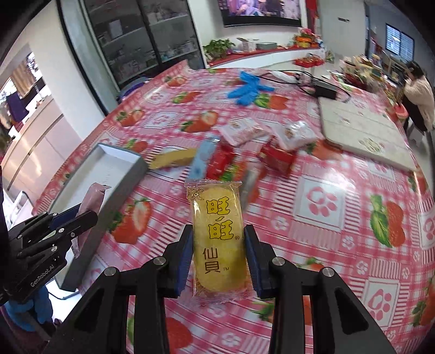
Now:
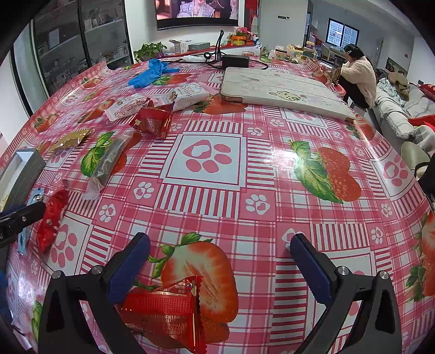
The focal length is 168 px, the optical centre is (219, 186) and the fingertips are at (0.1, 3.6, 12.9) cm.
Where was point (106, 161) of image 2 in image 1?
[244, 192]
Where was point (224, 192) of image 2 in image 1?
[331, 232]
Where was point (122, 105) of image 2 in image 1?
[239, 129]
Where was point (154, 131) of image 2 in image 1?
[282, 171]
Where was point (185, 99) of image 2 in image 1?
[300, 141]
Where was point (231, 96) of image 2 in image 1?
[334, 142]
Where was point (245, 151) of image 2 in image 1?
[344, 201]
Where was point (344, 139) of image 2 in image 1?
[404, 193]
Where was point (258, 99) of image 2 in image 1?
[352, 149]
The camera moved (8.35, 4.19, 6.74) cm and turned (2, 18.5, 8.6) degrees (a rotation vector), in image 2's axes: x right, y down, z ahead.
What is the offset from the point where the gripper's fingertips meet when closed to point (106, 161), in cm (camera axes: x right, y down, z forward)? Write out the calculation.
Same point in image 1: (244, 192)
Lens distortion: too large to triangulate
Estimated depth ≈ 14.4 cm
Right of the camera ≈ -11.7 cm
Down from the camera ≈ -2.5 cm
From the fingertips = (right, down, depth) − fingertips = (-11.7, -2.5, 14.4) − (0.1, 3.6, 12.9) = (-11.8, -6.1, 1.5) cm
Is that point where the fingertips would close? no
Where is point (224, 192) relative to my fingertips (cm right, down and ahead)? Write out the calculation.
Same point in image 1: (331, 232)
Lens distortion: too large to triangulate
Estimated depth ≈ 13.7 cm
Right of the camera = (x − centre x) × depth ÷ focal length = (224 − 219) × 13.7 ÷ 168 = 0.4 cm
Down from the camera = (y − centre y) × depth ÷ focal length = (192 − 186) × 13.7 ÷ 168 = 0.5 cm
From the fingertips = (right, down, depth) − fingertips = (0.4, 0.5, 13.7) − (0.1, 3.6, 12.9) = (0.3, -3.1, 0.8) cm
Is that point where the fingertips would close? no
